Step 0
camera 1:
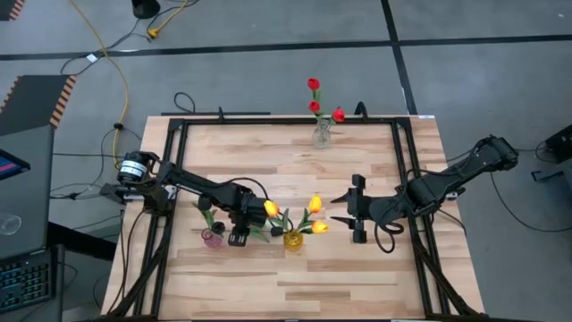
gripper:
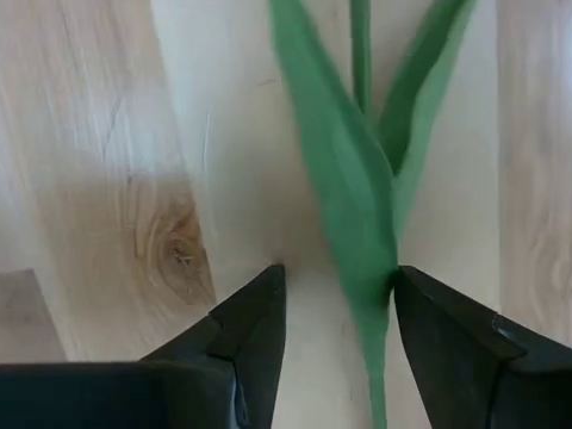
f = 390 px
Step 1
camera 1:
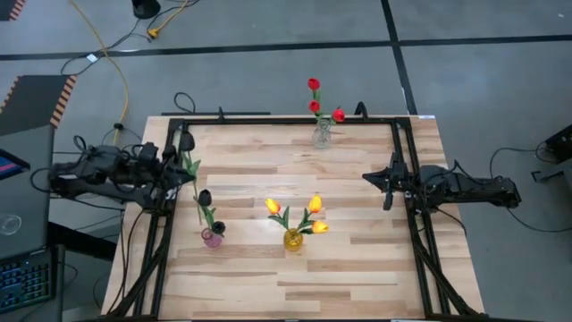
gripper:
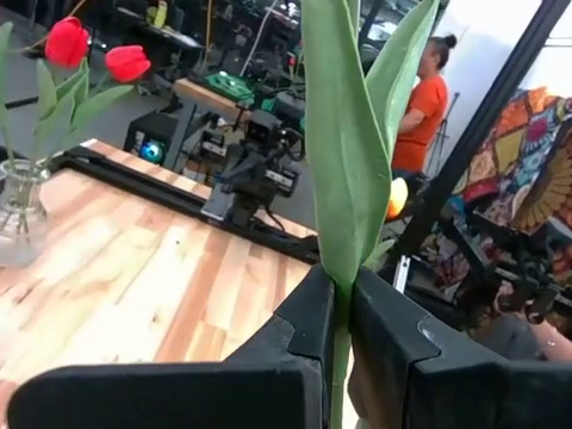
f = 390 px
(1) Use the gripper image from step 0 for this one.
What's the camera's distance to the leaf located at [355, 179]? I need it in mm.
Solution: Maybe 102 mm.
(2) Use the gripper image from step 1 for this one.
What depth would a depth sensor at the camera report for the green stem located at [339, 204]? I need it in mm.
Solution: The camera is 95 mm from the green stem located at [339, 204].
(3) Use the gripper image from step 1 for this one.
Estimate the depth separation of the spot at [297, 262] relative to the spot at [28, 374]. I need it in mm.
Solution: 447 mm behind.
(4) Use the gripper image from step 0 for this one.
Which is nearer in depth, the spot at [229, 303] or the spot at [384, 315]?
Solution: The spot at [229, 303], I think.
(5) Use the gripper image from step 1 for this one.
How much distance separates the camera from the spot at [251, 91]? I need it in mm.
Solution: The camera is 2440 mm from the spot at [251, 91].
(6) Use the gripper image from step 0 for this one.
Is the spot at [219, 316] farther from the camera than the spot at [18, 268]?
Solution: no
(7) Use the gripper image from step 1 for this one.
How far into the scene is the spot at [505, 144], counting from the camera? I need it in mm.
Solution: The camera is 3105 mm from the spot at [505, 144].
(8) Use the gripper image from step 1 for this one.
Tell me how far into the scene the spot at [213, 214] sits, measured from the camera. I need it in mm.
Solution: Somewhere near 844 mm.
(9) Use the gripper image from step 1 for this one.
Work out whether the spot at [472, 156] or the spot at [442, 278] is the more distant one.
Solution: The farther one is the spot at [442, 278].
